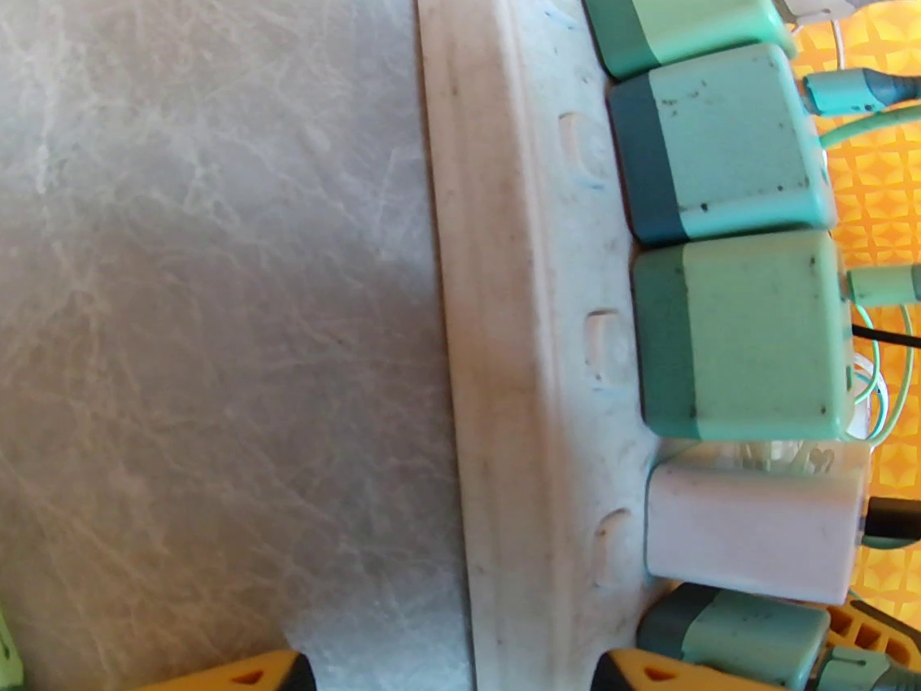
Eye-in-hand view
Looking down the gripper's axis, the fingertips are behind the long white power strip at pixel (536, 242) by 3.4 cm.
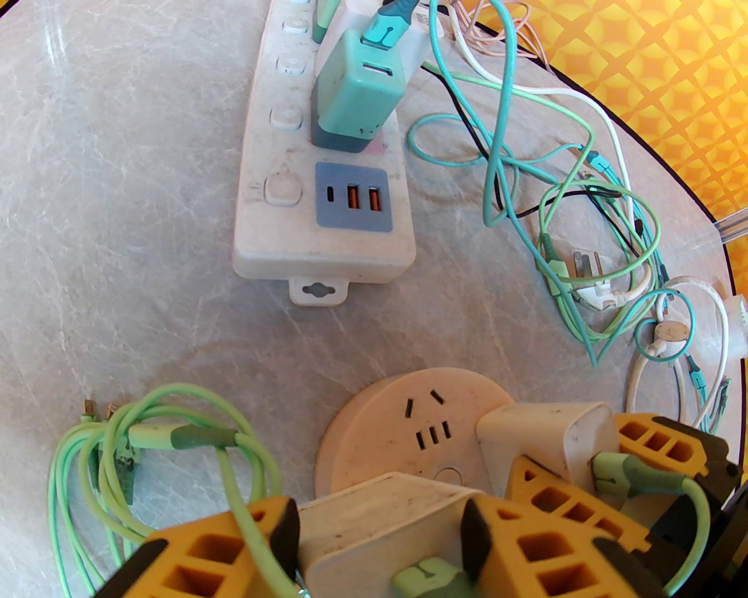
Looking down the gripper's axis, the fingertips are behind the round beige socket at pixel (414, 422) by 5.3 cm.
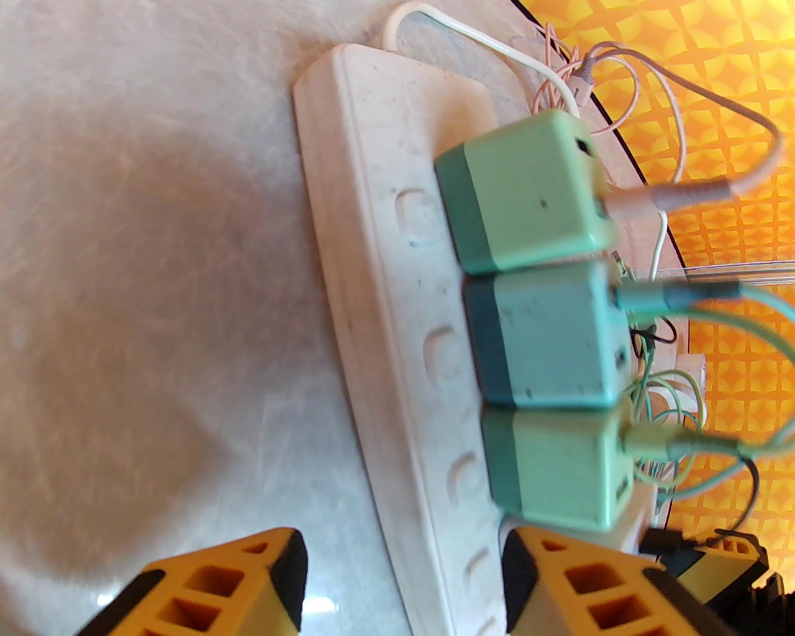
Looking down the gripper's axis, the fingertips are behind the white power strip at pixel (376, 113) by 6.8 cm.
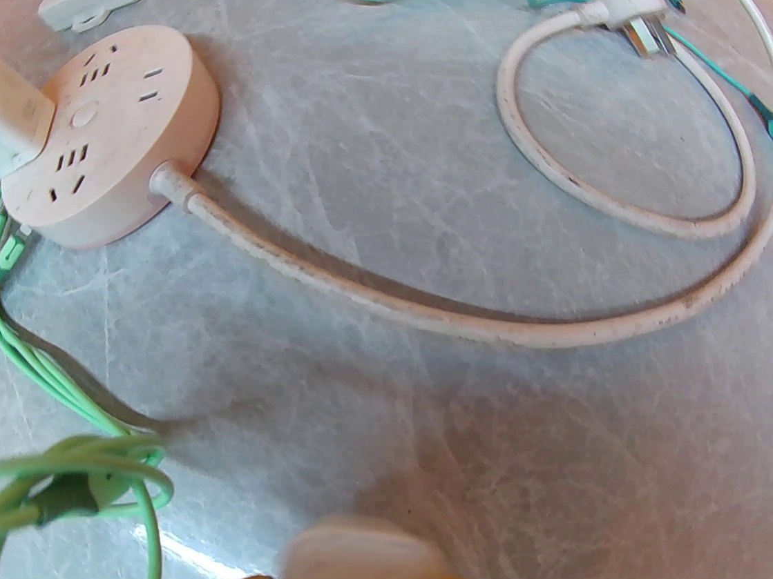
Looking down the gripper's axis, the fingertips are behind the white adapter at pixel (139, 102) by 10.8 cm.
